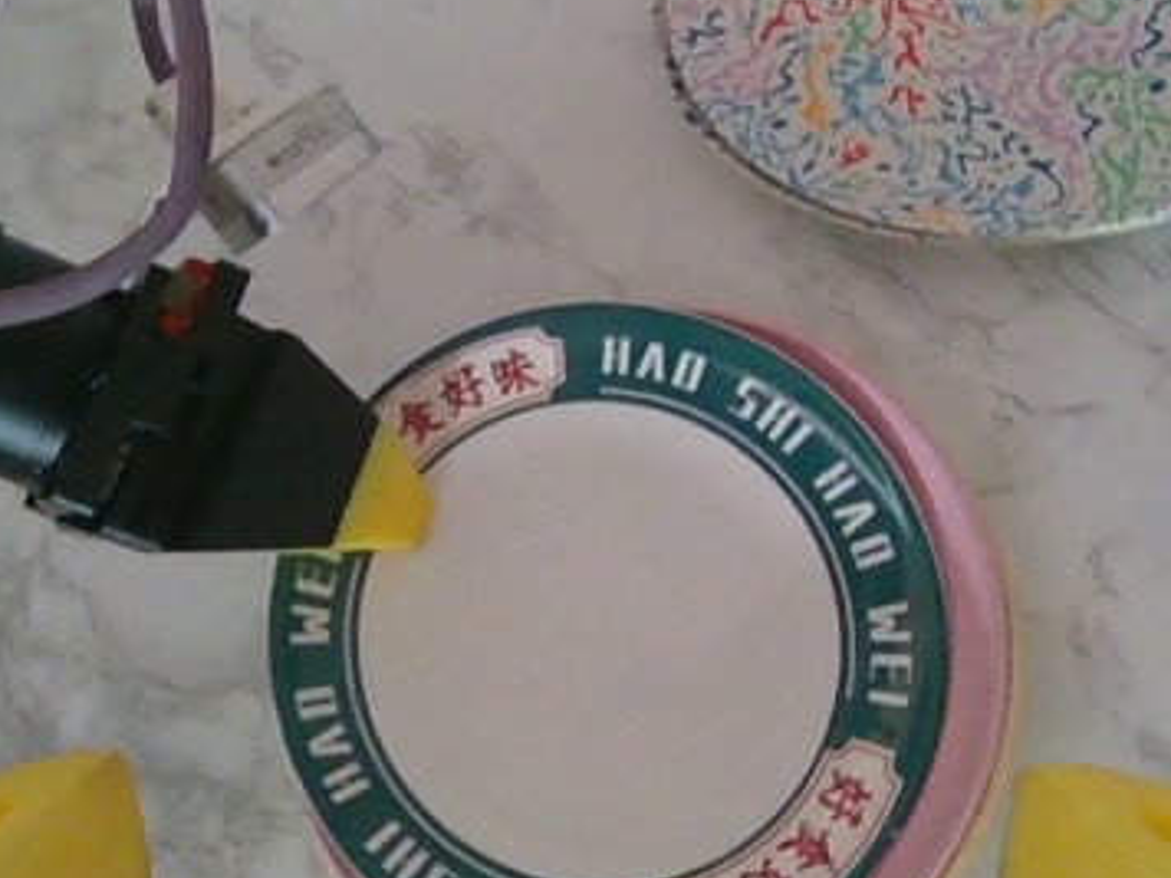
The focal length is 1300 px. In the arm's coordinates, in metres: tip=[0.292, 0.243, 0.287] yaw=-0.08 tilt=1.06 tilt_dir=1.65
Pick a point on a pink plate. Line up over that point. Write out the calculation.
Pink plate: at (912, 876)
Going straight down, the gripper lands: below the image
Error right in the image ≈ 0.016 m
Error up in the image ≈ 0.047 m
Image right, in the arm's axes = (cos(yaw), sin(yaw)) = (cos(-0.08), sin(-0.08)) = (0.997, -0.080)
Image up, in the arm's axes = (-sin(yaw), cos(yaw)) = (0.080, 0.997)
Move = error right · image right + error up · image up = 0.016 · (0.997, -0.080) + 0.047 · (0.080, 0.997) = (0.020, 0.046) m
New position = tip + move = (0.292, 0.243) + (0.020, 0.046) = (0.312, 0.289) m
Distance to move = √(0.020² + 0.046²) = 0.050 m
Lined up before the move (within 0.02 m)? 0.050 ≥ 0.02, so no
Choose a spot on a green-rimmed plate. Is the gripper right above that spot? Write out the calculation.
Green-rimmed plate: at (613, 728)
Going straight down, the gripper lands: below the image
Error right in the image ≈ -0.057 m
Error up in the image ≈ 0.088 m
Image right, in the arm's axes = (cos(yaw), sin(yaw)) = (cos(-0.08), sin(-0.08)) = (0.997, -0.080)
Image up, in the arm's axes = (-sin(yaw), cos(yaw)) = (0.080, 0.997)
Move = error right · image right + error up · image up = -0.057 · (0.997, -0.080) + 0.088 · (0.080, 0.997) = (-0.050, 0.092) m
New position = tip + move = (0.292, 0.243) + (-0.050, 0.092) = (0.242, 0.335) m
Distance to move = √((-0.050)² + 0.092²) = 0.105 m
Lined up (within 0.02 m)? 0.105 ≥ 0.02, so no
